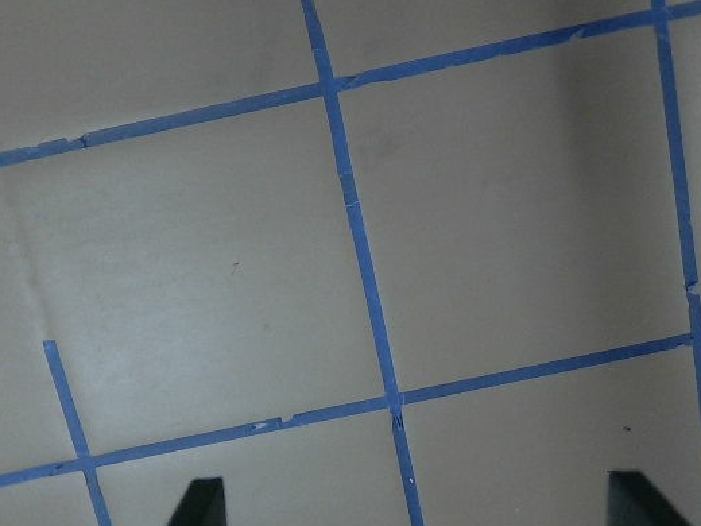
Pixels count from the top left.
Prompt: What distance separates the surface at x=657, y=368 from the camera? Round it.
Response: By my estimate, the surface at x=657, y=368 is 48 cm from the camera.

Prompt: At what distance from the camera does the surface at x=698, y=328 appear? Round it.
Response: From the lens, the surface at x=698, y=328 is about 47 cm away.

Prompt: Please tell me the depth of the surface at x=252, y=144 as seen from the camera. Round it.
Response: The picture puts the surface at x=252, y=144 at a depth of 45 cm.

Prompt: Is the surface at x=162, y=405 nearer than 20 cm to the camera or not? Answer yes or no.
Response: no

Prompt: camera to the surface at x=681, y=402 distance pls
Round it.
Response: From the lens, the surface at x=681, y=402 is about 48 cm away.

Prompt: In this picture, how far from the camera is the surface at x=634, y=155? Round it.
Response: The distance between the camera and the surface at x=634, y=155 comes out to 45 cm.

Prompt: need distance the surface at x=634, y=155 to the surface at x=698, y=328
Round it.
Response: Measured in 3D, the distance from the surface at x=634, y=155 to the surface at x=698, y=328 is 14 cm.

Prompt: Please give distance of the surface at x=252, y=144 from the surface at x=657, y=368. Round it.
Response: The surface at x=657, y=368 lies at a distance from the surface at x=252, y=144 of about 35 cm.

